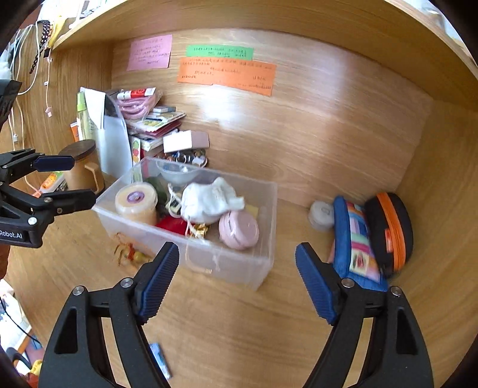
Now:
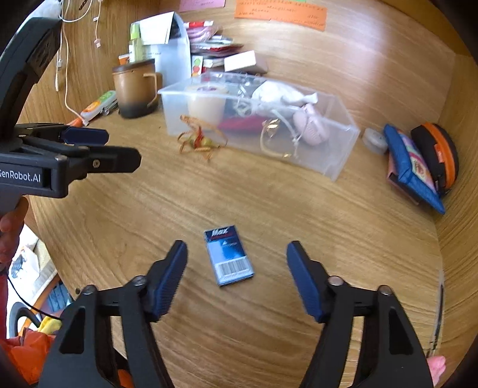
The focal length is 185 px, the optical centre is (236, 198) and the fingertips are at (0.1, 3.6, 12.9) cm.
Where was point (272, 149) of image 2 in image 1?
[196, 263]
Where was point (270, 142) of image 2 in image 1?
[194, 256]
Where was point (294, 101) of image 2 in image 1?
[216, 212]
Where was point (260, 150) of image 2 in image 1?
[185, 262]
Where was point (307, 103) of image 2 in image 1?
[232, 211]
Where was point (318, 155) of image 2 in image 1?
[240, 268]
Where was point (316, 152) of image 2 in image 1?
[238, 264]
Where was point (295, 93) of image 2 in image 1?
[219, 203]
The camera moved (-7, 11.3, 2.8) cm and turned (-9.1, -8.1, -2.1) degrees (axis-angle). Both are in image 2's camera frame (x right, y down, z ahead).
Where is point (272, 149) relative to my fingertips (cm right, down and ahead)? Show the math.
Same point in image 1: (196, 263)
Lens distortion: too large to triangulate
Depth ~ 22.2 cm
Right of the camera ~ 4.6 cm
Down from the camera ~ -6.2 cm
From the fingertips = (right, down, depth) - fingertips = (4.6, -6.2, 22.2) - (0.1, 3.6, 12.9) = (4.5, -9.8, 9.3) cm
Between the fingers? no
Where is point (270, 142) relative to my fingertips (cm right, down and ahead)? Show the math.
Same point in image 1: (194, 256)
Lens distortion: too large to triangulate
Depth ~ 21.6 cm
Right of the camera ~ 4.2 cm
Down from the camera ~ -6.8 cm
From the fingertips = (right, down, depth) - fingertips = (4.2, -6.8, 21.6) - (0.1, 3.6, 12.9) = (4.1, -10.4, 8.7) cm
Between the fingers? no
